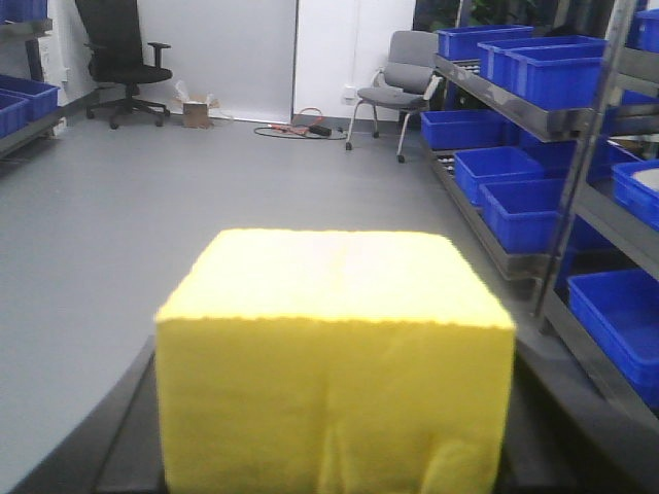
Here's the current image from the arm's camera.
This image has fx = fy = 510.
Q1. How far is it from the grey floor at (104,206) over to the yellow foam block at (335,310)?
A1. Approximately 2.68 m.

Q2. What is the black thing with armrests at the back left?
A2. An office chair

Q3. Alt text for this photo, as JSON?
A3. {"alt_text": "A blurry yellow block close to the camera in a room with a grey floor, two chairs and shelves of blue bins."}

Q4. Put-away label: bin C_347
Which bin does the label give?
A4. The label gives bin C_347.

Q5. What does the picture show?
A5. A yellow block is held up close to the camera in a grey-floored room with chairs at the back and racks of blue bins along the sides.

